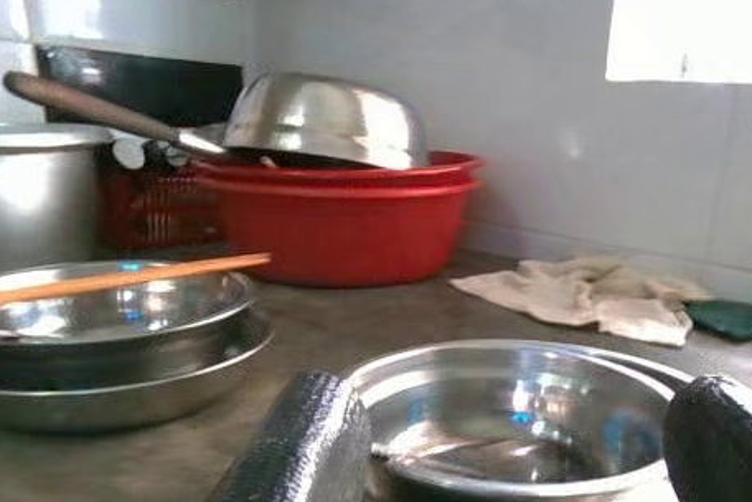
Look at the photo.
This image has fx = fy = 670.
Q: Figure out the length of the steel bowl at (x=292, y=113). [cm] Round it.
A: I'd put the steel bowl at (x=292, y=113) at 18 cm.
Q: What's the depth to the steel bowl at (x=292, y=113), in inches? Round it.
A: The camera is 24 in from the steel bowl at (x=292, y=113).
